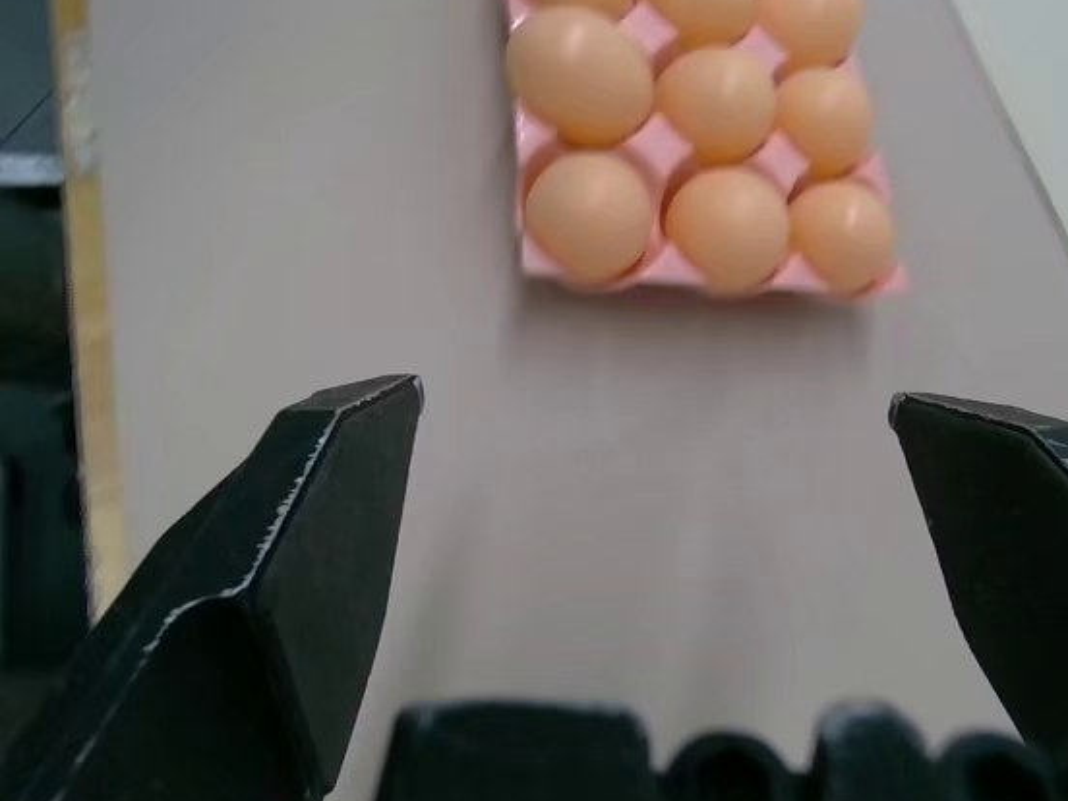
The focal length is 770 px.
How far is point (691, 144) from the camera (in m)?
0.251
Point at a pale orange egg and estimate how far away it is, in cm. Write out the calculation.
Position in the image: (840, 223)
Edges: (843, 182), (843, 293)
Span in the image = 293 - 182 = 111 px
Real span ≈ 3.8 cm
Depth = focal length · real span / span in the image = 770 · 3.8 / 111 = 26.4 cm
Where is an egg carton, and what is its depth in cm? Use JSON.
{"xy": [660, 155], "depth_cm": 24.4}
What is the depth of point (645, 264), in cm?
23.3
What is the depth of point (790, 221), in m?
0.256
